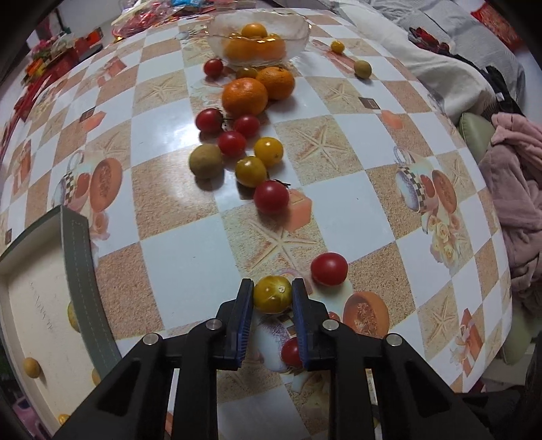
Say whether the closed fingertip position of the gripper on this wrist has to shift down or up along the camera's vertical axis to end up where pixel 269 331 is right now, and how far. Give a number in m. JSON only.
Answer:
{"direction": "down", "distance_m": 0.032}

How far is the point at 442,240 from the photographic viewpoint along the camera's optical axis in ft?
0.529

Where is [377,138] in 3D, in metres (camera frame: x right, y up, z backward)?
(0.106, 0.094, -0.178)

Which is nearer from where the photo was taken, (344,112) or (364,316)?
(364,316)

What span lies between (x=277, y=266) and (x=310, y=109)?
0.491ft

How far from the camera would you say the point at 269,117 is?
0.549ft

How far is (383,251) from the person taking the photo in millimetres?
150

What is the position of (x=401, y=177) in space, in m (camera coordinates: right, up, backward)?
(0.124, 0.052, -0.170)

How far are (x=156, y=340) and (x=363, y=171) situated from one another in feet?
0.613

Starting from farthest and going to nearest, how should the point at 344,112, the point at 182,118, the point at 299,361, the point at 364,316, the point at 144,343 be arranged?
the point at 344,112, the point at 182,118, the point at 364,316, the point at 299,361, the point at 144,343

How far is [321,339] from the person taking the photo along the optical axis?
7.3cm

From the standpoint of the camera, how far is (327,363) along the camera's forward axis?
0.066 meters

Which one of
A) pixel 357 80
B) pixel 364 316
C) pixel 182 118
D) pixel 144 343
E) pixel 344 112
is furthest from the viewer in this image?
pixel 357 80

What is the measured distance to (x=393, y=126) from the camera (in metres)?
0.188

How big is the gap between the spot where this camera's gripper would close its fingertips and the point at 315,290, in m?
0.031

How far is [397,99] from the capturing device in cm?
20.3

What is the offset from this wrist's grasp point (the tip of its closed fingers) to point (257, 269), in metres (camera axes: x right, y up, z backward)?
(-0.010, 0.009, -0.006)

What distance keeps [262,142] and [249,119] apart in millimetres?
26

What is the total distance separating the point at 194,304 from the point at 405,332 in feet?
0.556

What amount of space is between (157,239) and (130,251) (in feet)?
0.083

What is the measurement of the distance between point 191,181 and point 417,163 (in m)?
0.222

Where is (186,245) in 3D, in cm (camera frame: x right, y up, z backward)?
(-5.9, -1.0, -13.4)

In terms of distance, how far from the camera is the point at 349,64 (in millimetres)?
212

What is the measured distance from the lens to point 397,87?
0.685 feet

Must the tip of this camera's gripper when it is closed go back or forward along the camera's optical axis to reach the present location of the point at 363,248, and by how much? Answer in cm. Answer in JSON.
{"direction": "forward", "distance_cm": 1.8}

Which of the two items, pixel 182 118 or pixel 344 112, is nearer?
pixel 182 118

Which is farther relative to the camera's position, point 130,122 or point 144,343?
point 130,122
